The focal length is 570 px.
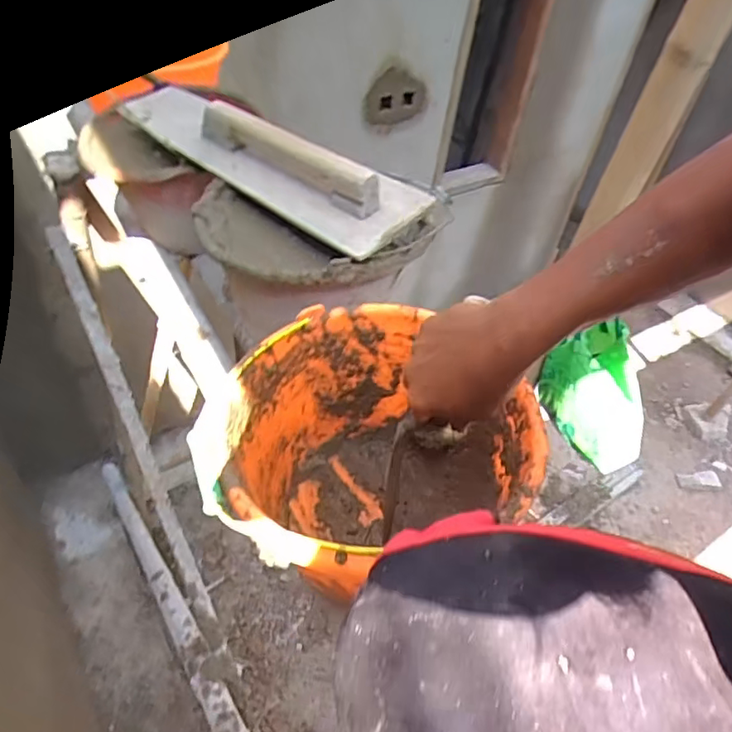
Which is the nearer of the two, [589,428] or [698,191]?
[698,191]

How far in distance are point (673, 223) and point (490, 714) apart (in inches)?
12.59

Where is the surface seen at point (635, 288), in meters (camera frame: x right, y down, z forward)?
(0.185, -0.053, 0.395)

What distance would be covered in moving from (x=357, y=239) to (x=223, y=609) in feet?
6.429

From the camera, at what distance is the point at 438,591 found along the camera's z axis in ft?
0.691

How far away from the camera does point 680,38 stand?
0.664m

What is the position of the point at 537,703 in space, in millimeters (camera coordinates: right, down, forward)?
(53, 104, 177)

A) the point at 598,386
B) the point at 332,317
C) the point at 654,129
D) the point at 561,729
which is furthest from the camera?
the point at 598,386

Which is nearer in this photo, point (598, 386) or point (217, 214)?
point (217, 214)

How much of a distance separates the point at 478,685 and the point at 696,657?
9.1 cm

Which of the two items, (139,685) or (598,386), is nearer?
(598,386)

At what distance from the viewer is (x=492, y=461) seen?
59.9 centimetres

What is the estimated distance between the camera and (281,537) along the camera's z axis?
0.444 meters

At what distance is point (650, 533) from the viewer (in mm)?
2559

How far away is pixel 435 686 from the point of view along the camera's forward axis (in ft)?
0.611

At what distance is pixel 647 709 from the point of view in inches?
7.40

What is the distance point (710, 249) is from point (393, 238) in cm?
42.2

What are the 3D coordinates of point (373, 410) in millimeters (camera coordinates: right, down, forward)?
(9, 55, 709)

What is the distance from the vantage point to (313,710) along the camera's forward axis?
2.043m

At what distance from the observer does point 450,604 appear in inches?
8.03

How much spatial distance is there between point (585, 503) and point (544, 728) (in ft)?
8.668

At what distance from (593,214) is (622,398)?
373mm

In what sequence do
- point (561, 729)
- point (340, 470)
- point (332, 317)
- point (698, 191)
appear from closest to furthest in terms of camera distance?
point (561, 729) < point (698, 191) < point (332, 317) < point (340, 470)
